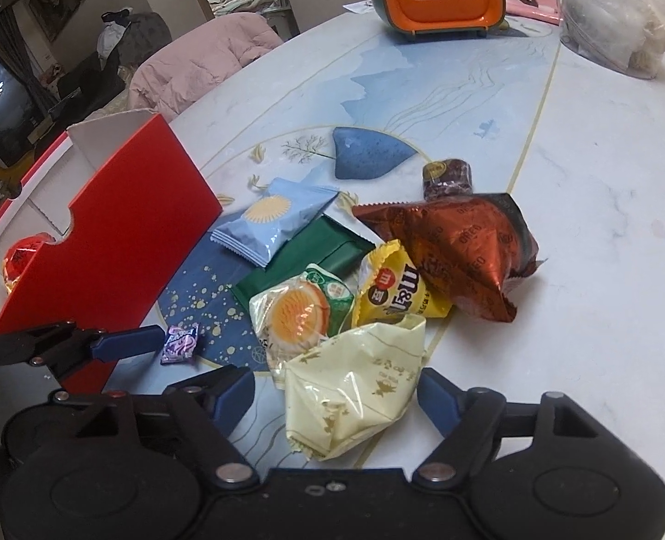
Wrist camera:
By my estimate, the crumpled cream packet seen at (351,390) is 13 cm from the camera.
The photo places the point at (117,109) at a depth of 140 cm.
The camera sees the point at (464,218) at a depth of 15 cm.
Along the camera's viewing axis, the point at (251,306) is 19 cm out.
The point at (73,428) sits 6 cm from the camera.
